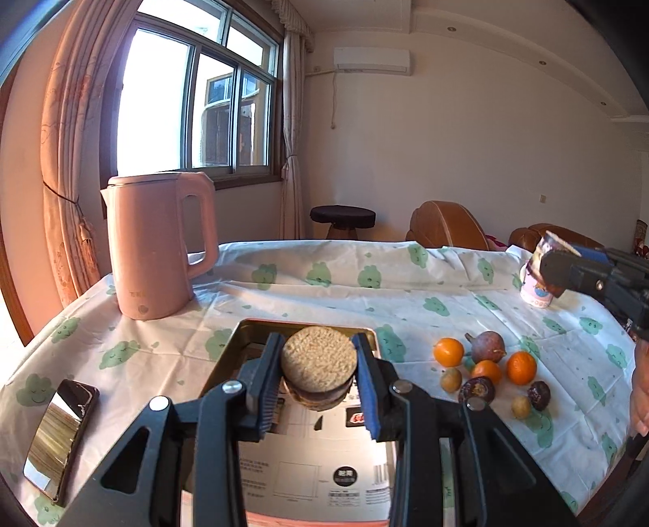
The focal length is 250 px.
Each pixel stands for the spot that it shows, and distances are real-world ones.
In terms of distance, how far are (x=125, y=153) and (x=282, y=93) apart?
5.568 feet

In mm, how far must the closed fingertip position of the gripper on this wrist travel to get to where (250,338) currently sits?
169

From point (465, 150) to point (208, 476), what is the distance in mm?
2804

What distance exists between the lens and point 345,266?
1.474 feet

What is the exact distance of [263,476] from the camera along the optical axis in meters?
0.142

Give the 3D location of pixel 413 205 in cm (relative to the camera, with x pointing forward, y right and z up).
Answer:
(236.0, 99.6, 74.4)

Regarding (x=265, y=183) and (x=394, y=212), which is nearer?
(x=265, y=183)

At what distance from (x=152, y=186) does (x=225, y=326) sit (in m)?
0.219

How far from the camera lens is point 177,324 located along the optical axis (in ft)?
1.026

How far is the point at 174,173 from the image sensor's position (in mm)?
289

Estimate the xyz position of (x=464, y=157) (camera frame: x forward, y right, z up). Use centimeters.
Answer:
(199.4, 150.2, 123.3)

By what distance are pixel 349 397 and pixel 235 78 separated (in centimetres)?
207.3

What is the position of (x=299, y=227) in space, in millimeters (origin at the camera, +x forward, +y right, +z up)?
(2436, -178, 502)

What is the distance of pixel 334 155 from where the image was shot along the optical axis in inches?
92.98

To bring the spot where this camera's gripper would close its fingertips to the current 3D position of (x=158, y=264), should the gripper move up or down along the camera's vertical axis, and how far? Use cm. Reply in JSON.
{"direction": "up", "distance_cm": 5.3}

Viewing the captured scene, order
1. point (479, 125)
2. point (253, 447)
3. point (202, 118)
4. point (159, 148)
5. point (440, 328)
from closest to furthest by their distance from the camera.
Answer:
1. point (253, 447)
2. point (440, 328)
3. point (159, 148)
4. point (202, 118)
5. point (479, 125)

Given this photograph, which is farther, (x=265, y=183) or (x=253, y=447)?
(x=265, y=183)

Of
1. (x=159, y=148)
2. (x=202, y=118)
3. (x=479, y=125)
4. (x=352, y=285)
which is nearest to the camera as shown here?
(x=352, y=285)

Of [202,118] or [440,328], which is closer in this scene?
[440,328]

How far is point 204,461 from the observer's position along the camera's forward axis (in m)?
0.045

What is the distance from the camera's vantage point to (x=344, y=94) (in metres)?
2.059

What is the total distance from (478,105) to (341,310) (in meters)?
2.807

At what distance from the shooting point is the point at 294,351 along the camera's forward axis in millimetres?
104

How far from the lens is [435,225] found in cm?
146.0

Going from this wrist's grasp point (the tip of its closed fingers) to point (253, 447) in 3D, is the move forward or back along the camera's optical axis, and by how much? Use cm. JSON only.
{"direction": "forward", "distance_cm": 3.5}

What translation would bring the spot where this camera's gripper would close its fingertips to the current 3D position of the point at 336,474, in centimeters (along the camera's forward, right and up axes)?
(1.7, 1.5, -11.8)

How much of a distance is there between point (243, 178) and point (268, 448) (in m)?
1.811
